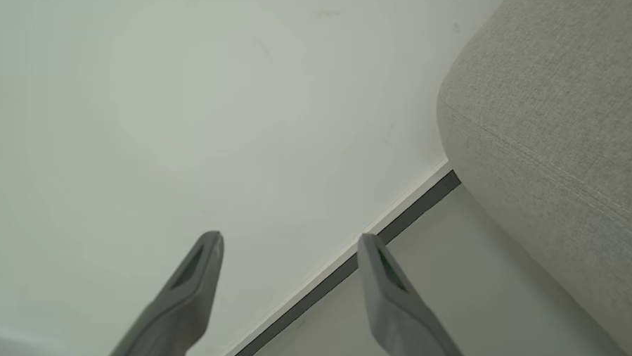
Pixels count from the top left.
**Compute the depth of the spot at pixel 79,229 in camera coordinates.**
68.7 centimeters.

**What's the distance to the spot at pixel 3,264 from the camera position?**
69.6 centimeters.

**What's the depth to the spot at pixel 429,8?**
60.2 centimeters.

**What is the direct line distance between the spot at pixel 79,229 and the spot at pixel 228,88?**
44.7 centimeters.

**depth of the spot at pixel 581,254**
22.5 centimeters.

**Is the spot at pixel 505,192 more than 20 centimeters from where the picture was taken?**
Yes.

